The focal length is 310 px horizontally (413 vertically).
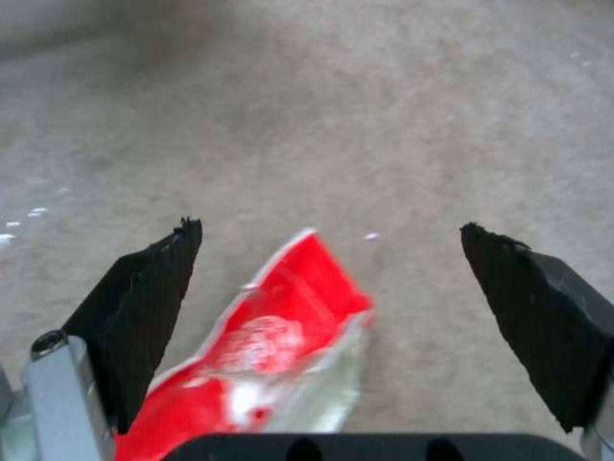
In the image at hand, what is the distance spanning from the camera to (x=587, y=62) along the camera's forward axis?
576mm

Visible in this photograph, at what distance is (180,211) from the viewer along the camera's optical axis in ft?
0.85

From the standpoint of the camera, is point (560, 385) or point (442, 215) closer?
point (560, 385)

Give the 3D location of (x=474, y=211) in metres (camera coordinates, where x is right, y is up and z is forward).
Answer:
(0.172, 0.016, 0.319)

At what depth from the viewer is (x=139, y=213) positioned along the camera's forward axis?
0.25 meters

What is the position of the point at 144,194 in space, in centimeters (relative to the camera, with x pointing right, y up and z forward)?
(-13.8, 2.4, 26.1)

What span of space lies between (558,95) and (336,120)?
39.3 cm

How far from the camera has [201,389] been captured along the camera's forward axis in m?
0.17

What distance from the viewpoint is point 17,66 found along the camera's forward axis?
0.31 metres

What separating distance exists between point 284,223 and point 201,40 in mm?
248

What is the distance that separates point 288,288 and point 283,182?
0.371 feet

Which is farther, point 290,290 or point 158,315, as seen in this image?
point 290,290

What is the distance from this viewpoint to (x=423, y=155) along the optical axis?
13.89 inches

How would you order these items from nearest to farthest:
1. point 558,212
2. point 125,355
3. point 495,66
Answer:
1. point 125,355
2. point 558,212
3. point 495,66

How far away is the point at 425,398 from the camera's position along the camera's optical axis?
21.4cm

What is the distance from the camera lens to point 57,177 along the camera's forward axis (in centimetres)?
25.4

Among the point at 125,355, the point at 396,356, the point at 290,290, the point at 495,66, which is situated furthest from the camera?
the point at 495,66

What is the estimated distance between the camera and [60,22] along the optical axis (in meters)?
0.36

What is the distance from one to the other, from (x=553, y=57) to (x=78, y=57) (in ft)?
2.43

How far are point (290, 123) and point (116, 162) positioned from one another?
0.17 metres

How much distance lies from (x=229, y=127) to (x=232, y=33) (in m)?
0.15

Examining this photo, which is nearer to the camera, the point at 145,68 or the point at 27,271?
the point at 27,271

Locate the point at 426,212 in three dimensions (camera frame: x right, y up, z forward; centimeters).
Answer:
(11.7, 1.5, 30.7)
